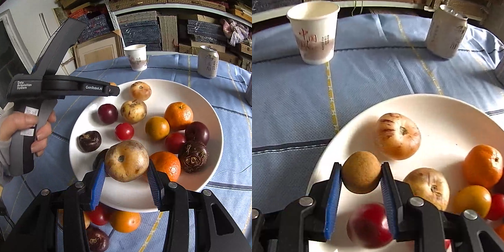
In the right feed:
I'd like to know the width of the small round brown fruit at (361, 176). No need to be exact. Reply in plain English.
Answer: That'd be about 25 mm.
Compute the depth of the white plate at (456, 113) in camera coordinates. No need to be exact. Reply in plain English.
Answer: About 191 mm from the camera.
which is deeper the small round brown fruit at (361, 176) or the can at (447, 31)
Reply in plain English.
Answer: The can is further.
